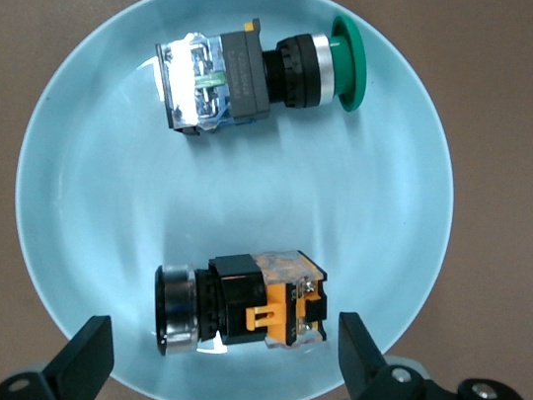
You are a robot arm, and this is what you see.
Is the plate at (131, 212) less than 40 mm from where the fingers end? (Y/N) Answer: N
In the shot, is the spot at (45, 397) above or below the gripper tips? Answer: below
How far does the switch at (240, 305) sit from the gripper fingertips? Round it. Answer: 1 in
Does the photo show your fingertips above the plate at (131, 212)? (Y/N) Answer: N
